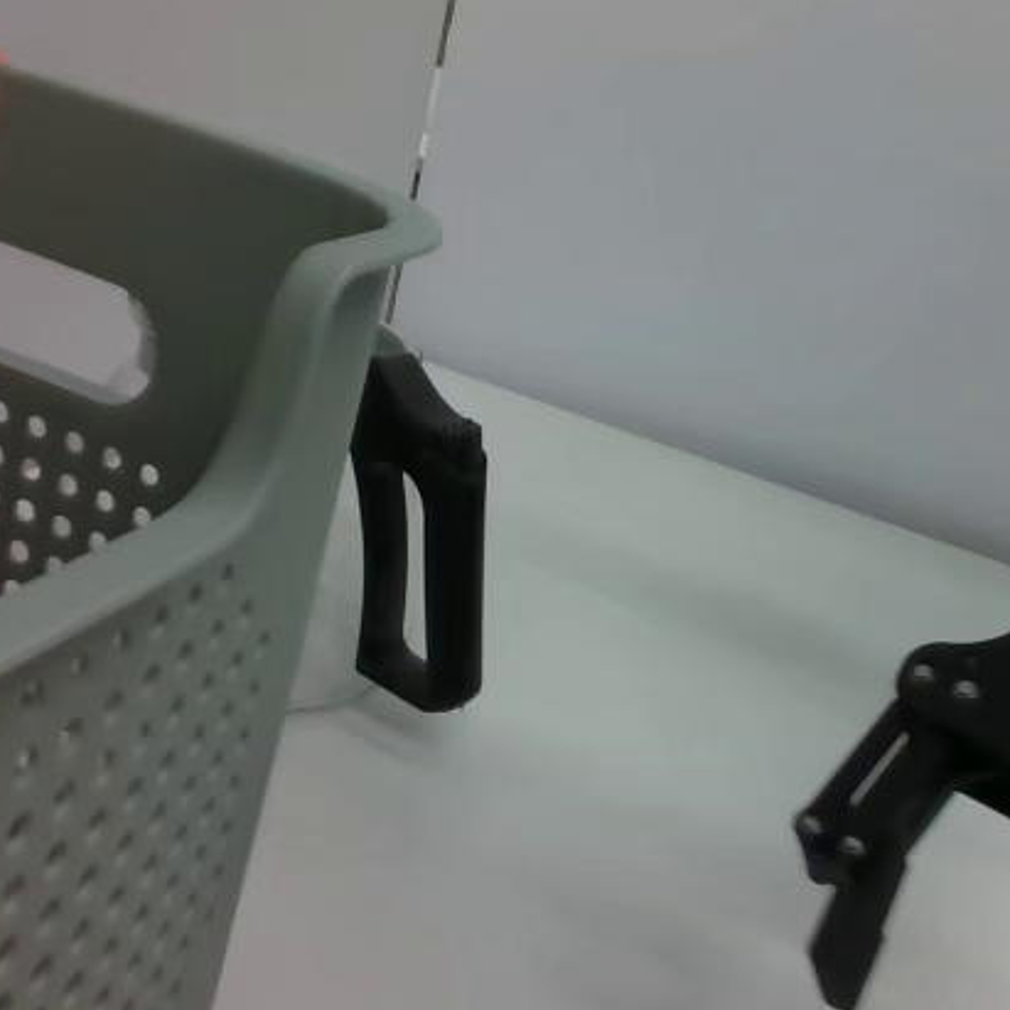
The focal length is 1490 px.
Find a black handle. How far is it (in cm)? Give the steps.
Position in the image: (411, 436)
Opposite edges: (418, 362), (418, 708)
Span in the image = 708 - 362 = 346 px
True span ≈ 10.7 cm
Depth = focal length · true span / span in the image = 1490 · 10.7 / 346 = 46.1 cm
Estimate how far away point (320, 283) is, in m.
0.224
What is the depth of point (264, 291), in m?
0.303
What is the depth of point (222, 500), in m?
0.219
